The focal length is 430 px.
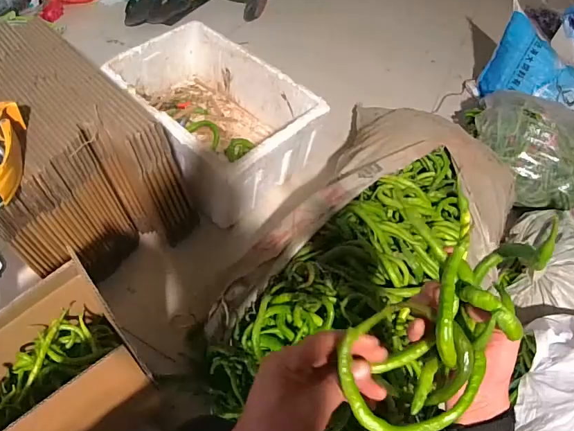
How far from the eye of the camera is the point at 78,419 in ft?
1.489

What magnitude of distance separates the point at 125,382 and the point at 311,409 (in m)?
0.300

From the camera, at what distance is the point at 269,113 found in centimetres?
118.4

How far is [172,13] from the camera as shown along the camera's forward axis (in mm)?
1492

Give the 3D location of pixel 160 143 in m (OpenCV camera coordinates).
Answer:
(-0.214, -0.123, 0.692)

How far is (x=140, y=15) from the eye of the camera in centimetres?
148.6

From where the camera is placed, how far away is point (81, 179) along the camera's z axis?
0.670m

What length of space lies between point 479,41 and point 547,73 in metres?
0.606

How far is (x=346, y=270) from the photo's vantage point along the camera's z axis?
0.786 m

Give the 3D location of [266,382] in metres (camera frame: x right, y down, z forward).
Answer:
(-0.017, 0.126, 0.304)

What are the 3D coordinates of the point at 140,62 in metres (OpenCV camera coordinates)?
(-0.405, -0.429, 1.081)

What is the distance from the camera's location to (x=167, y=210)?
2.780 feet

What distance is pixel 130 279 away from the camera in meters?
0.924

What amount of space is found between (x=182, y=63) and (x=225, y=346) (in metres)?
0.870

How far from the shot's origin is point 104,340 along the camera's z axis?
61.6 cm
